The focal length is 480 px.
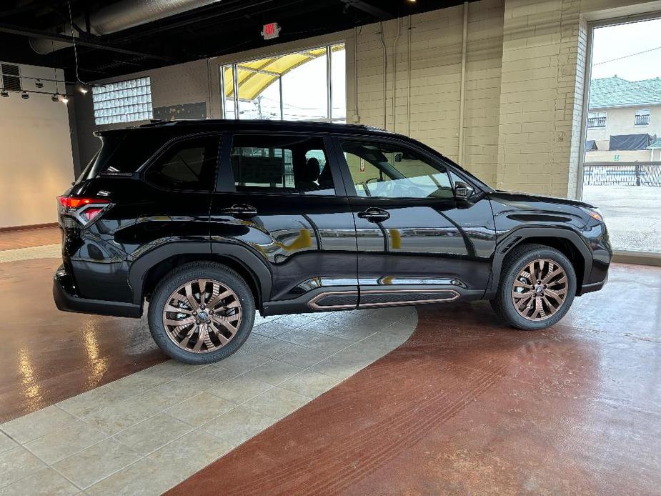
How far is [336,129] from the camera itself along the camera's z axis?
3.62m

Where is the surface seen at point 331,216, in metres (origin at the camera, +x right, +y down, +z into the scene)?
(0.01, -0.23, 3.41)

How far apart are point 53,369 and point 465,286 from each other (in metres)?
3.16

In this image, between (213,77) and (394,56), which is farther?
(213,77)

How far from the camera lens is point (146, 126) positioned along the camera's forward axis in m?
3.33

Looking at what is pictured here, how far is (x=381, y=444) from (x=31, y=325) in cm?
369

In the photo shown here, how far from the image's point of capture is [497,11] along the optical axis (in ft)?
24.8

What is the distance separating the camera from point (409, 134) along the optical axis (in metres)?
8.66

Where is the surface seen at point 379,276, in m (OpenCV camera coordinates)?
(0.37, 0.22, 3.58)

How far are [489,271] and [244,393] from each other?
211 centimetres

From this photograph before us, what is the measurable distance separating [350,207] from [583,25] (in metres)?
5.73

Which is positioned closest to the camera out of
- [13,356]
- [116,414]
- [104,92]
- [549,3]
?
[116,414]

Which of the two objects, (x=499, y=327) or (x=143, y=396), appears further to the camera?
(x=499, y=327)

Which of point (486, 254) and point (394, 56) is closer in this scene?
point (486, 254)

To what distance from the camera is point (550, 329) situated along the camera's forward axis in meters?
4.14

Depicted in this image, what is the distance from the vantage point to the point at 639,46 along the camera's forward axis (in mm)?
7000

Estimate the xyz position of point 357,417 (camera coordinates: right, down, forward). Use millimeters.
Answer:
(154, 962, 2707)

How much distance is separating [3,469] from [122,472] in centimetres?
58

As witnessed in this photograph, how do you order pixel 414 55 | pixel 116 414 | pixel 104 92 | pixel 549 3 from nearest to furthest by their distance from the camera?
1. pixel 116 414
2. pixel 549 3
3. pixel 414 55
4. pixel 104 92

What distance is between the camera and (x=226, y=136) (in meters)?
3.37

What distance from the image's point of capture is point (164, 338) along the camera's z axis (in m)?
3.30

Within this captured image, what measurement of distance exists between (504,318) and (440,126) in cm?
508

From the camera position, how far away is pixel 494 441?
2.48 meters
